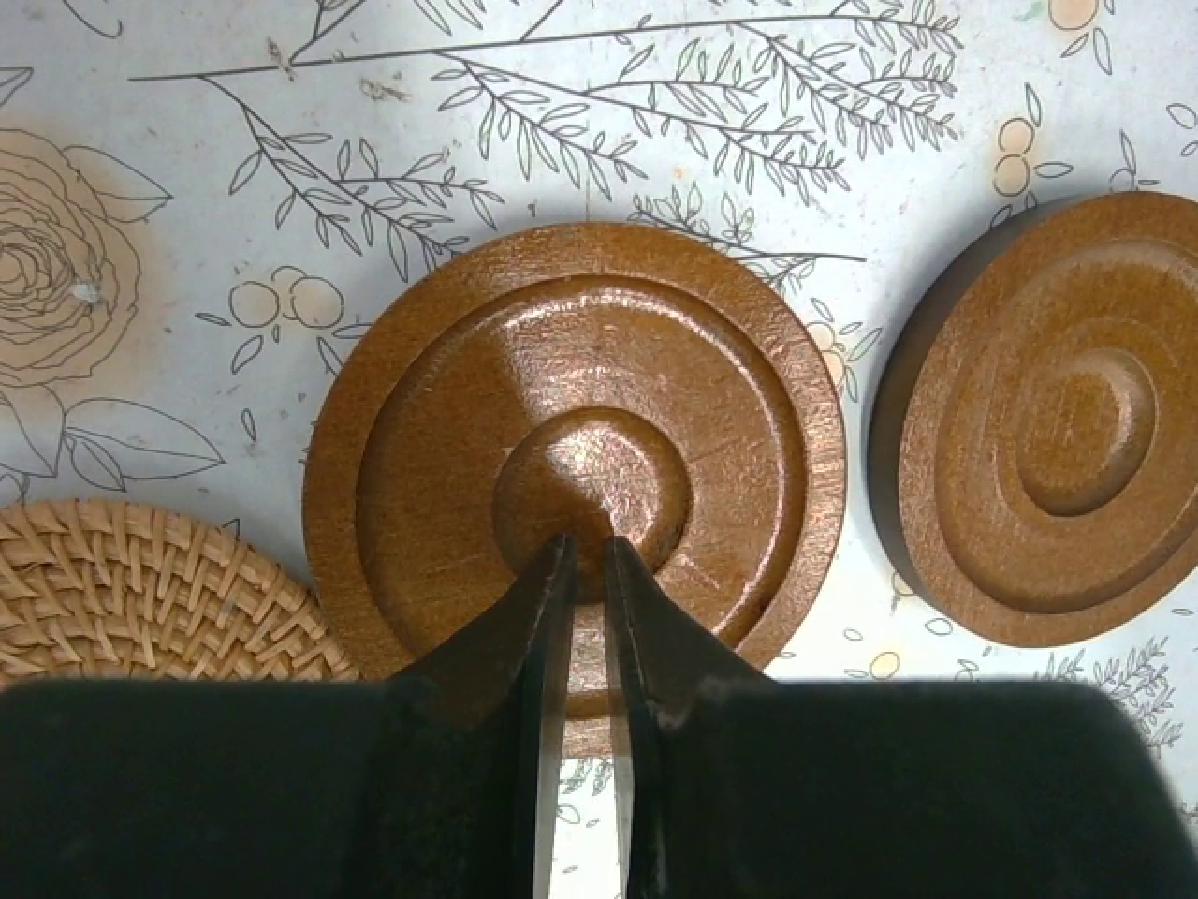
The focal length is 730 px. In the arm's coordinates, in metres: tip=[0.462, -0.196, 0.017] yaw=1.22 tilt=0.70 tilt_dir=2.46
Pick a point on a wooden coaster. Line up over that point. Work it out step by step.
Wooden coaster: pixel (596, 383)
Spot straight below the gripper: (585, 550)
Error right in the image ≈ 0.001 m
Error up in the image ≈ 0.035 m
Image right, in the arm's axes = (cos(yaw), sin(yaw)) = (cos(1.22), sin(1.22)) = (0.344, 0.939)
Image up, in the arm's axes = (-sin(yaw), cos(yaw)) = (-0.939, 0.344)
Move = error right · image right + error up · image up = 0.001 · (0.344, 0.939) + 0.035 · (-0.939, 0.344) = (-0.033, 0.013) m
New position = tip + move = (0.462, -0.196) + (-0.033, 0.013) = (0.429, -0.183) m
Distance to move = √((-0.033)² + 0.013²) = 0.035 m
Lined up before the move (within 0.02 m)? 0.035 ≥ 0.02, so no
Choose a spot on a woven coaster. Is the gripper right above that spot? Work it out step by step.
Woven coaster: pixel (115, 589)
Spot straight below the gripper: (585, 550)
Error right in the image ≈ -0.085 m
Error up in the image ≈ 0.001 m
Image right, in the arm's axes = (cos(yaw), sin(yaw)) = (cos(1.22), sin(1.22)) = (0.344, 0.939)
Image up, in the arm's axes = (-sin(yaw), cos(yaw)) = (-0.939, 0.344)
Move = error right · image right + error up · image up = -0.085 · (0.344, 0.939) + 0.001 · (-0.939, 0.344) = (-0.030, -0.079) m
New position = tip + move = (0.462, -0.196) + (-0.030, -0.079) = (0.432, -0.275) m
Distance to move = √((-0.030)² + (-0.079)²) = 0.085 m
Lined up (within 0.02 m)? 0.085 ≥ 0.02, so no
